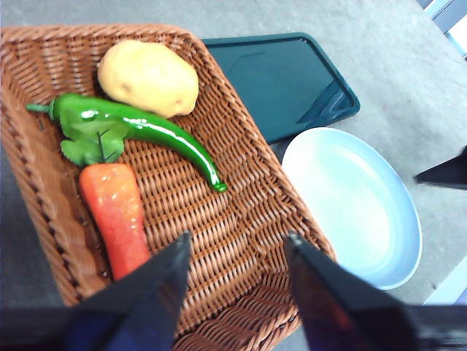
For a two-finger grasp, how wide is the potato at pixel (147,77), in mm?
Roughly 61mm.

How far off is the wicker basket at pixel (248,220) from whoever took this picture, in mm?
Roughly 321mm.

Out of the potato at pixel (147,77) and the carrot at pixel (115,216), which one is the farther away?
The potato.

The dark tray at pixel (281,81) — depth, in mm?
Roughly 471mm.

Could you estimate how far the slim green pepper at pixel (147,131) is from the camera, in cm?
Roughly 29.7cm.

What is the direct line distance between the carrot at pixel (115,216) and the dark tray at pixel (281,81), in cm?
Roughly 31.8cm.

